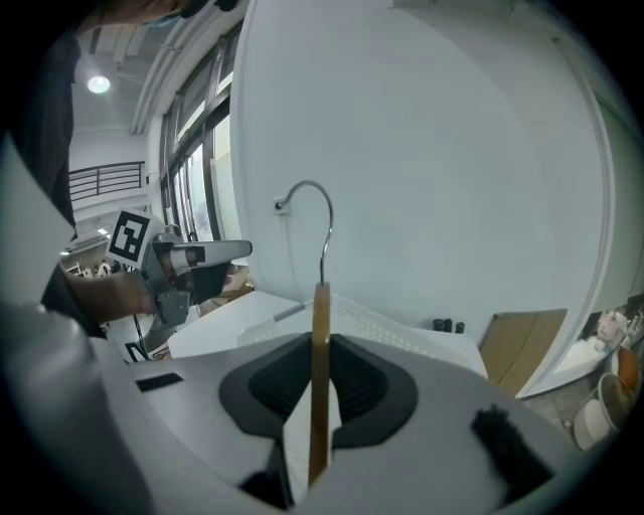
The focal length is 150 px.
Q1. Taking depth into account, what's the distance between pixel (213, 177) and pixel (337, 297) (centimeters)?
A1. 194.1 cm

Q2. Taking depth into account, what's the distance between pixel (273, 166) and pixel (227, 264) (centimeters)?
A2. 71.0 cm

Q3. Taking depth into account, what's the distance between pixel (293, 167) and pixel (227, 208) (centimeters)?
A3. 119.0 cm

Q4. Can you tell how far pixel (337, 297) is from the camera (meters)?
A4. 0.397 m

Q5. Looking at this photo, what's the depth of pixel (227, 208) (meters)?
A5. 1.441 m

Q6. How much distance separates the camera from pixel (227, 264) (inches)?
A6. 8.4 in

